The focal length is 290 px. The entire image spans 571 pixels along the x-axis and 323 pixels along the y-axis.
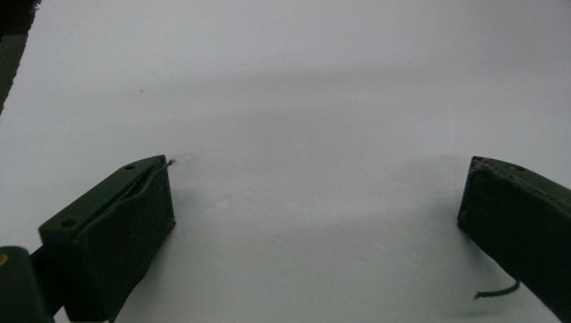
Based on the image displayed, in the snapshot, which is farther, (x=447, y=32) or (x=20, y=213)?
(x=447, y=32)

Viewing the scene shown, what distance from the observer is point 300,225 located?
98mm

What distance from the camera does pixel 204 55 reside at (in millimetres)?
131

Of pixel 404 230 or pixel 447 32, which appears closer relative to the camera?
pixel 404 230

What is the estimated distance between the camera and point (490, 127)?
0.112 metres

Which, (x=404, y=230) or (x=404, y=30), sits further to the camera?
(x=404, y=30)

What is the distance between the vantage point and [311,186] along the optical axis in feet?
0.342

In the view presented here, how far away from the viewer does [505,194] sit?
6.6 centimetres

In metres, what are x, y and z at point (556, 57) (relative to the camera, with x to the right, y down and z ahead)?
(0.117, -0.045, 0.125)

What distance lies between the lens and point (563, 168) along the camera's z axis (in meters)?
0.095

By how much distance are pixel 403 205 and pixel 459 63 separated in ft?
0.235

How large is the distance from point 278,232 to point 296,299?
0.070ft

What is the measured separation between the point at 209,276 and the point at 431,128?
9.7 centimetres

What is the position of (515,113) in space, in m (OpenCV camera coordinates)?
(0.091, -0.019, 0.114)

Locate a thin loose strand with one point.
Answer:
(496, 294)

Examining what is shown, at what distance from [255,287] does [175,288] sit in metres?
0.025

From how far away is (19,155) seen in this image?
0.112 metres

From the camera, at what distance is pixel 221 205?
0.102 metres
